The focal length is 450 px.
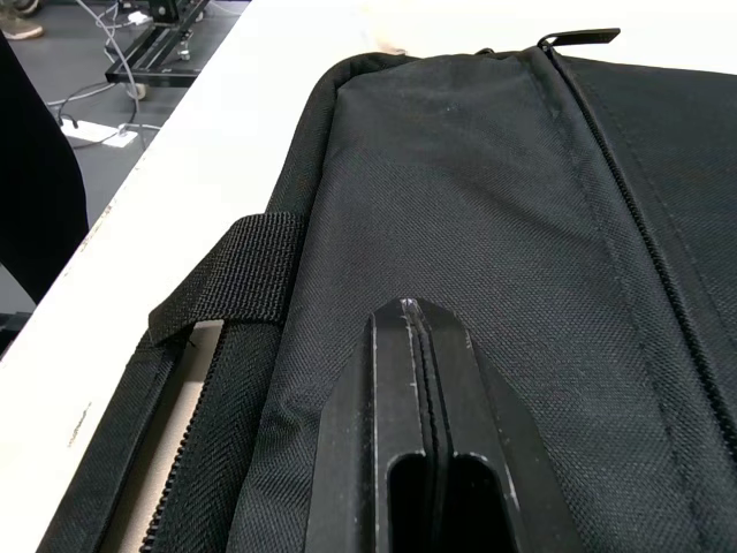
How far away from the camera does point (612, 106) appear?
0.150 meters

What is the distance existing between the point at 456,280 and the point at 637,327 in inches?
1.53

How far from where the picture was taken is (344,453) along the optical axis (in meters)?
0.060

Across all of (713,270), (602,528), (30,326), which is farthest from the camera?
(30,326)

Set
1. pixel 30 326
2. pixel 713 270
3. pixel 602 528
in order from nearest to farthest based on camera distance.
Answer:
pixel 602 528 < pixel 713 270 < pixel 30 326

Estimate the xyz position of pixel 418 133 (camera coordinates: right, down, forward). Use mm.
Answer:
(16, -46, 150)

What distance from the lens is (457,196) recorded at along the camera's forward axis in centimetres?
12.5

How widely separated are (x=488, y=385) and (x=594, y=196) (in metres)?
0.074

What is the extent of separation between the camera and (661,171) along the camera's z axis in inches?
4.92

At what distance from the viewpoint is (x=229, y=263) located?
115 mm

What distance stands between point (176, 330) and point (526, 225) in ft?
0.293

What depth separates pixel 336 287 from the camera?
110mm

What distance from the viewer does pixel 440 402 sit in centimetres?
6.6

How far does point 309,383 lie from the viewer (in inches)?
3.62

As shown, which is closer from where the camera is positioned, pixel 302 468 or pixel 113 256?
pixel 302 468

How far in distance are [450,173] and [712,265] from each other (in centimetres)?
6.7

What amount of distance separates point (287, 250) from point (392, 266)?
0.028 metres

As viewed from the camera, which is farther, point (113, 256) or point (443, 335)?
point (113, 256)

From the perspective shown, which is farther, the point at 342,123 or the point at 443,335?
the point at 342,123

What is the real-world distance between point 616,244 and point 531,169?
0.034 m

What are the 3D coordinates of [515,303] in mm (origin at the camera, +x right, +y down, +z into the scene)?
(33, 7, 102)

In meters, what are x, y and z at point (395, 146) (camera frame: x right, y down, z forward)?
(0.008, -0.040, 0.144)

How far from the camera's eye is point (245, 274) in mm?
112
